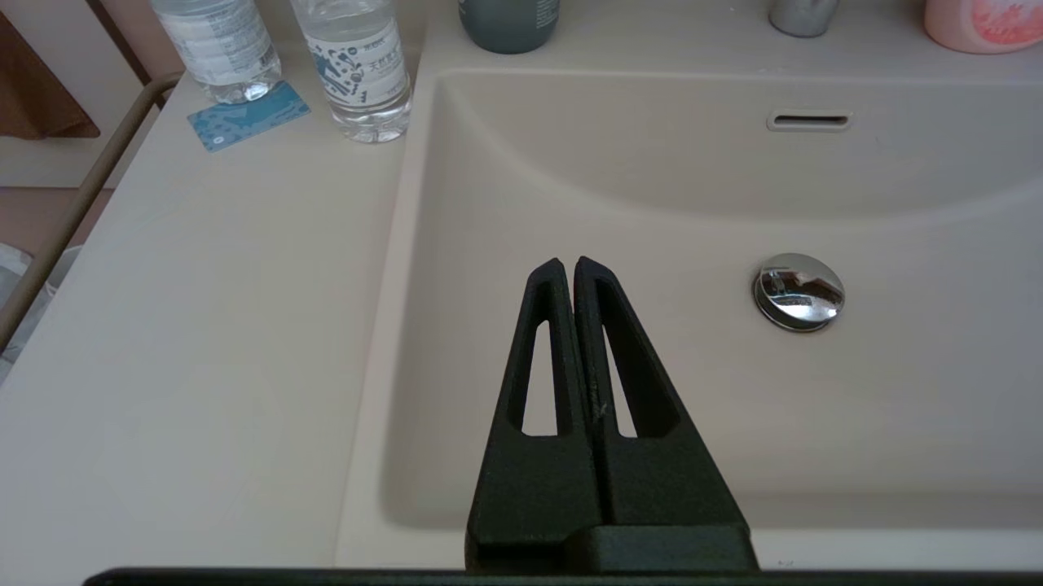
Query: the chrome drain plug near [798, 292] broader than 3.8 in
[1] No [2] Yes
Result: [1] No
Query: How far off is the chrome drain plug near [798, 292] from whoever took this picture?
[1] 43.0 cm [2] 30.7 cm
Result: [1] 43.0 cm
